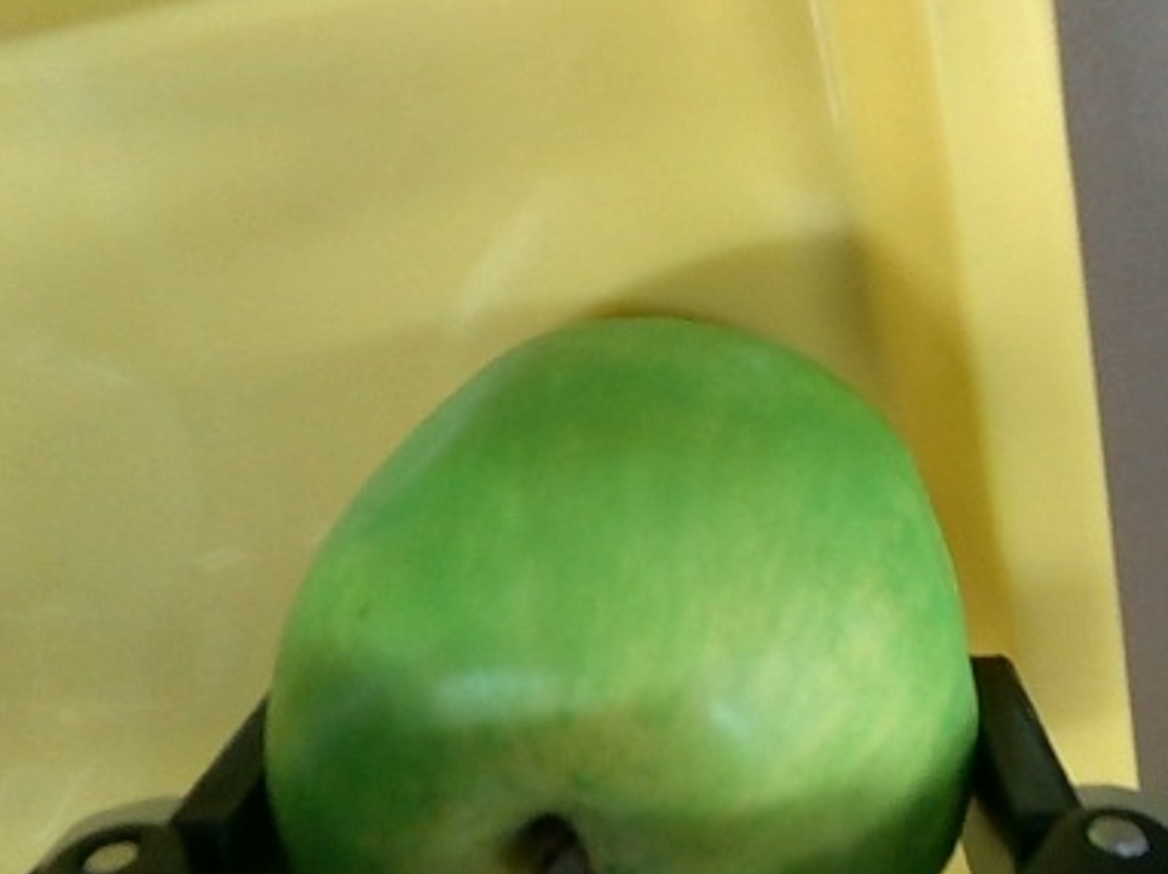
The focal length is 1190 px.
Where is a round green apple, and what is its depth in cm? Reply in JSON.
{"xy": [622, 710], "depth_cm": 10.7}
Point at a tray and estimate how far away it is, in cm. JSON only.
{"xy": [203, 99], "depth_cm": 15.9}
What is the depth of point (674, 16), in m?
0.154
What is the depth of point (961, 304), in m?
0.140
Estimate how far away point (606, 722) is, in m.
0.106
